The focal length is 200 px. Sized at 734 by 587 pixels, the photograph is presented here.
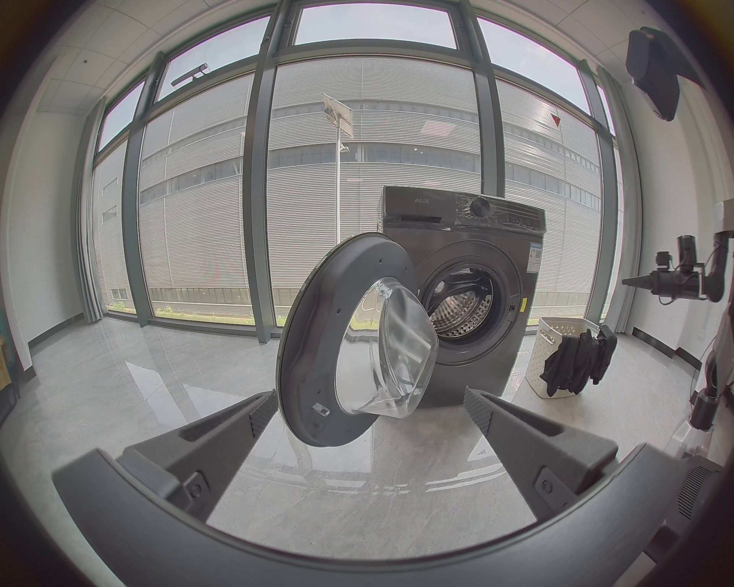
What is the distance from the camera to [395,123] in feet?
3.236

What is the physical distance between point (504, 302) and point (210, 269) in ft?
5.868

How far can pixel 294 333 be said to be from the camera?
24.2 cm

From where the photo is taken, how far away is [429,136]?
1006 millimetres

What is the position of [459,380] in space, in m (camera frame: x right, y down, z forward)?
(0.369, 0.347, 0.704)

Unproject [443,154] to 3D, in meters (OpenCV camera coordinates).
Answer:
(0.484, -0.869, 1.039)

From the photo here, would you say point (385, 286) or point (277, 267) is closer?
point (385, 286)

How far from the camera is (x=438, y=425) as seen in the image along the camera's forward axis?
0.668m

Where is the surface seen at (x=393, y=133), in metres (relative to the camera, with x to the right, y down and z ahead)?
(0.170, -0.979, 1.008)

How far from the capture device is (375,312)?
0.318 meters

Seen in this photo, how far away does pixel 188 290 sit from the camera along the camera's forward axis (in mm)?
1299

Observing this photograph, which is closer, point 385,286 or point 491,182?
point 385,286

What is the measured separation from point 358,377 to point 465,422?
68.4 centimetres

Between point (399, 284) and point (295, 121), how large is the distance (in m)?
1.348

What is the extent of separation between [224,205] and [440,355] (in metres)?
1.565

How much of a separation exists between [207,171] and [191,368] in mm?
1332

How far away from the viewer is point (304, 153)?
1.052 m

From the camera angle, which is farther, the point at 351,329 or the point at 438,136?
the point at 438,136

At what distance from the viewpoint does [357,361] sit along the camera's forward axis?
0.970 ft

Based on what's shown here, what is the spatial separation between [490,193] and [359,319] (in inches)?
48.48

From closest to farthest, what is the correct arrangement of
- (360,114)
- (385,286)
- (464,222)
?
(385,286) → (464,222) → (360,114)

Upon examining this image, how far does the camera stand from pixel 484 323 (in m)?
0.699

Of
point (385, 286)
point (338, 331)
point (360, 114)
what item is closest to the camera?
point (338, 331)
